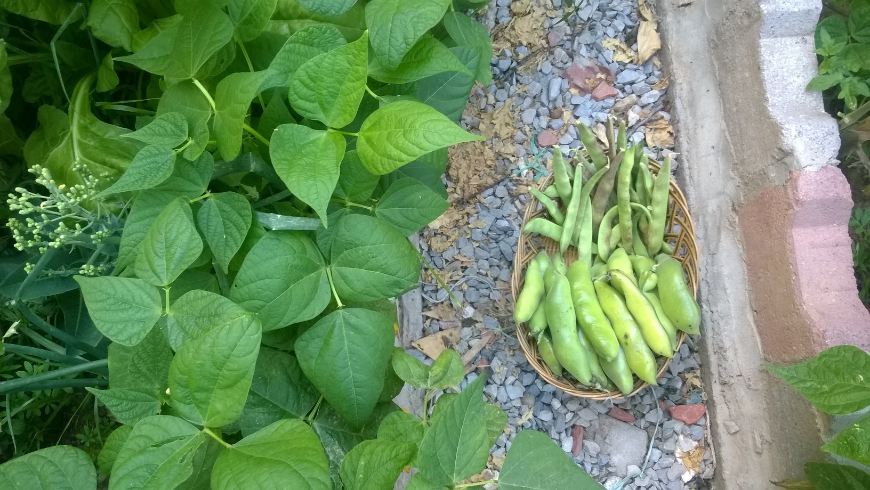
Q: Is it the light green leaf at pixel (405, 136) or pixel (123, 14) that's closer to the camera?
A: the light green leaf at pixel (405, 136)
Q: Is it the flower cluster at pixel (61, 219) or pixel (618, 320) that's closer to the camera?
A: the flower cluster at pixel (61, 219)
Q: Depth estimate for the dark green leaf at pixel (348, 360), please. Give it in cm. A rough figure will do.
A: 53 cm
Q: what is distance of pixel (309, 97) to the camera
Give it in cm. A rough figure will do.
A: 49 cm
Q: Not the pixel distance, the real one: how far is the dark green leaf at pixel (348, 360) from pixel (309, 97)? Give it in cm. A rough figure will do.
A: 23 cm
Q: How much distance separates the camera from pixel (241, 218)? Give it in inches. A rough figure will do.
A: 21 in
